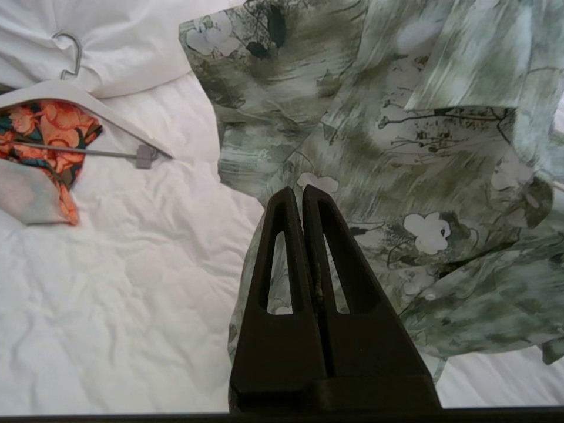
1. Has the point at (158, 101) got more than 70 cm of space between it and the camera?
yep
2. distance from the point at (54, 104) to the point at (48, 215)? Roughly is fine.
approximately 24 cm
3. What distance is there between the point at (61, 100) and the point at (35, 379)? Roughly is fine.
approximately 50 cm
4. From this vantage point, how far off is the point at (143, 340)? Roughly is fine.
approximately 55 cm
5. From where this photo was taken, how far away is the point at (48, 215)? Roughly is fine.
approximately 62 cm
